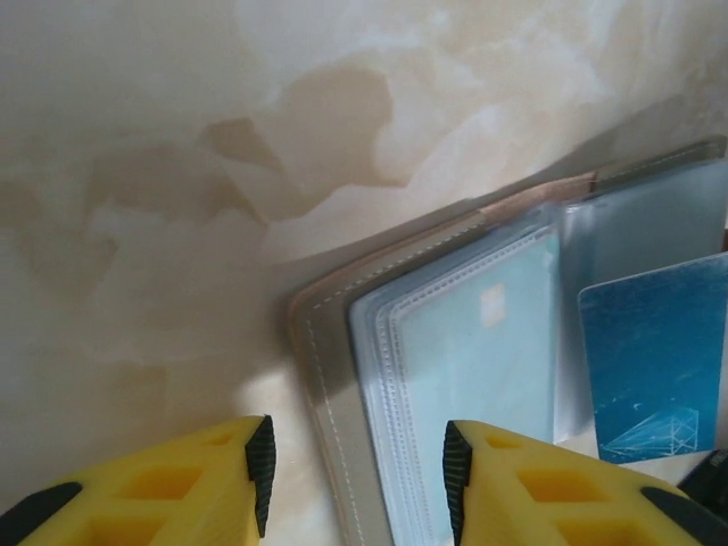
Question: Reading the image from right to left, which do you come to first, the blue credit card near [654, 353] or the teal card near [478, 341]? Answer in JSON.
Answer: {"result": "the blue credit card"}

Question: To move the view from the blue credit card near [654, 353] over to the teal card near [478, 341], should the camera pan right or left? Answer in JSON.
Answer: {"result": "left"}

